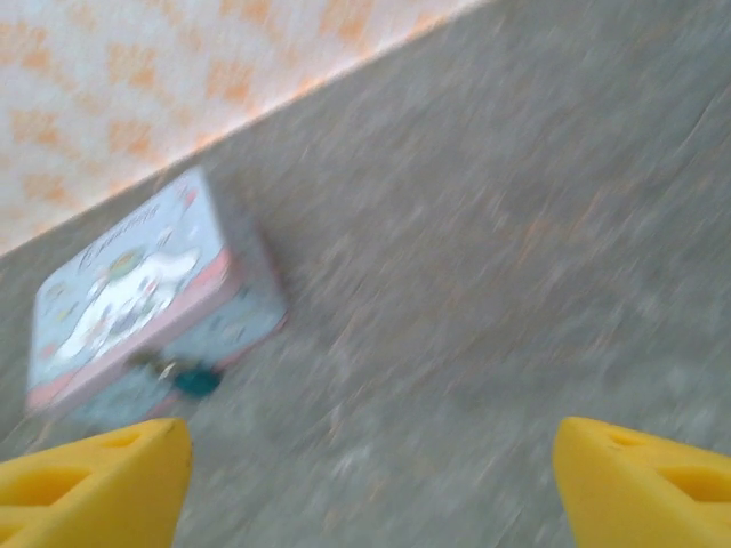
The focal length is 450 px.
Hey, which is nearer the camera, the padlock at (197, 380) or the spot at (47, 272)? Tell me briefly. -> The padlock at (197, 380) is nearer the lens.
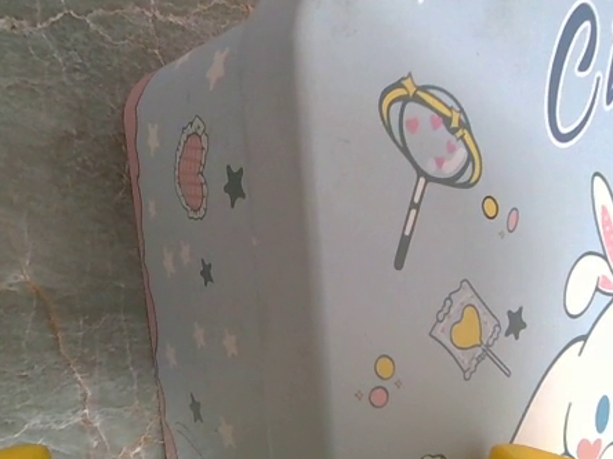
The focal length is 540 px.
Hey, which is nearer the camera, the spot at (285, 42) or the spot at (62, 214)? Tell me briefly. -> The spot at (285, 42) is nearer the lens.
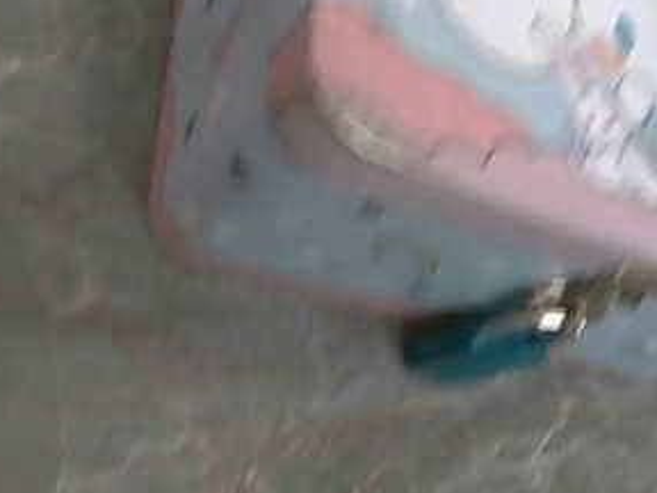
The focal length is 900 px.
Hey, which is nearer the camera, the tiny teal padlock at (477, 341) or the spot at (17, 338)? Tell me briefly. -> The spot at (17, 338) is nearer the lens.
